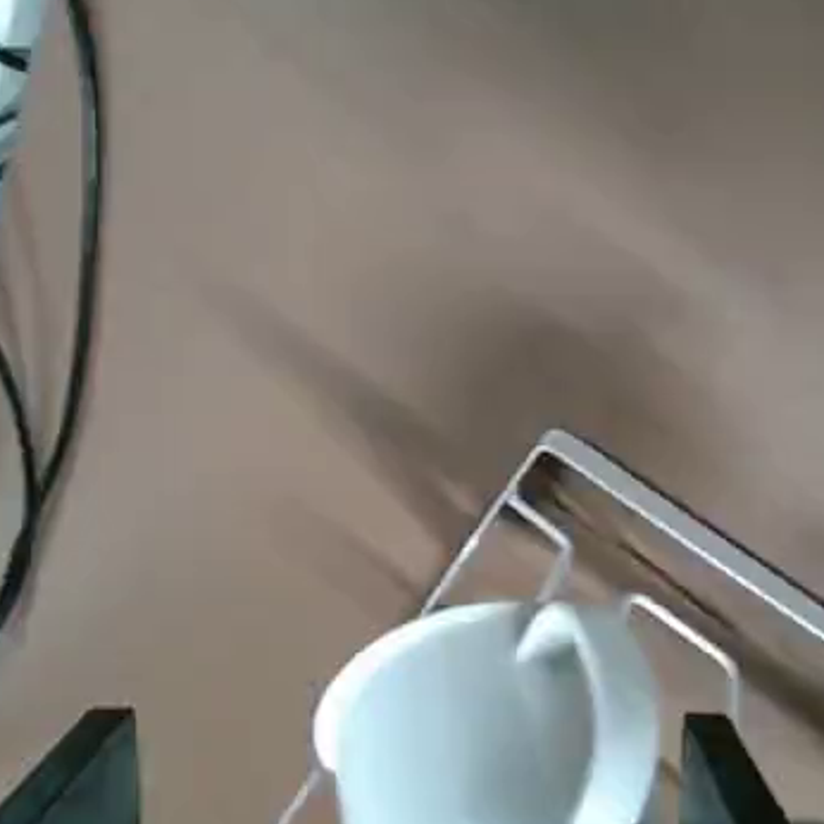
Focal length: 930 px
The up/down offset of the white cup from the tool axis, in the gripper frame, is 1.1 cm down.
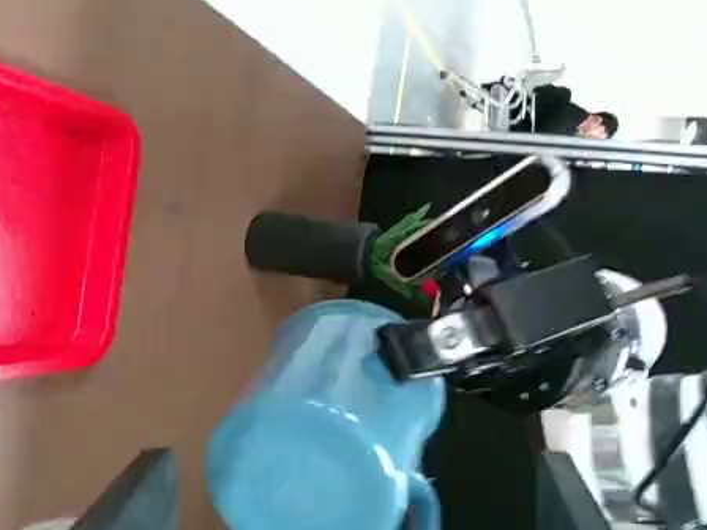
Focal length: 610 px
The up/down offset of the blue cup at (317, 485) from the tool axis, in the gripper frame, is 6.6 cm down.
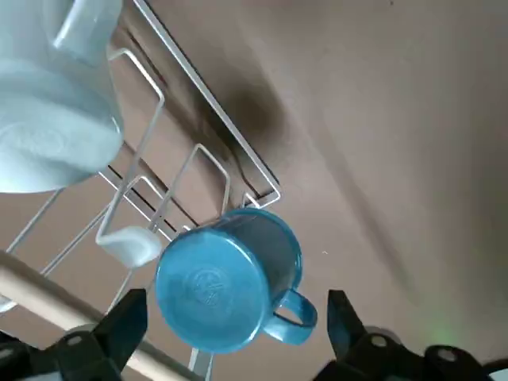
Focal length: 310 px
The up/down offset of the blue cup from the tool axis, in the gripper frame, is 1.5 cm up.
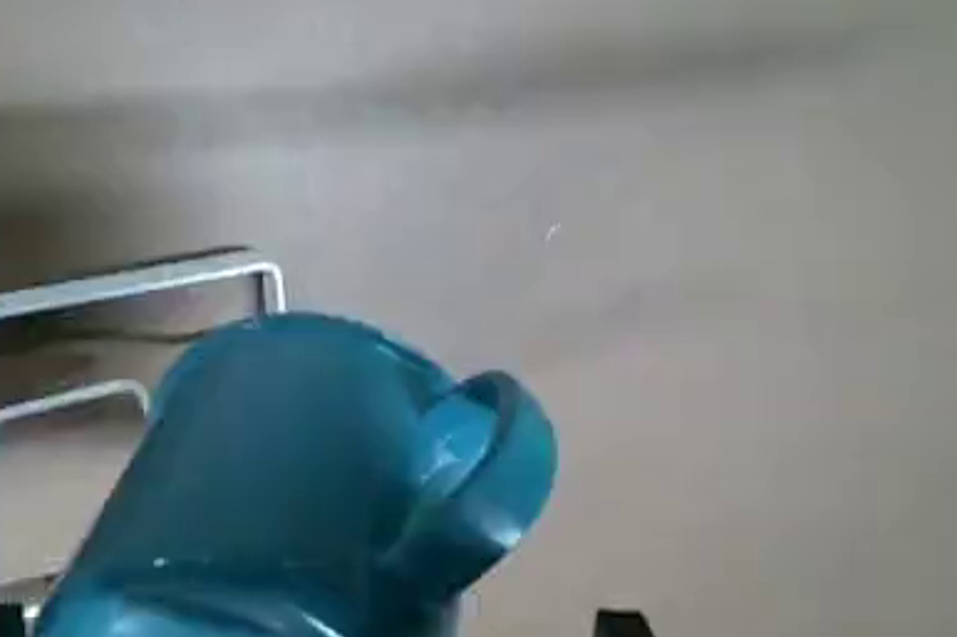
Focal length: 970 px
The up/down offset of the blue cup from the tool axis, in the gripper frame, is 1.1 cm up.
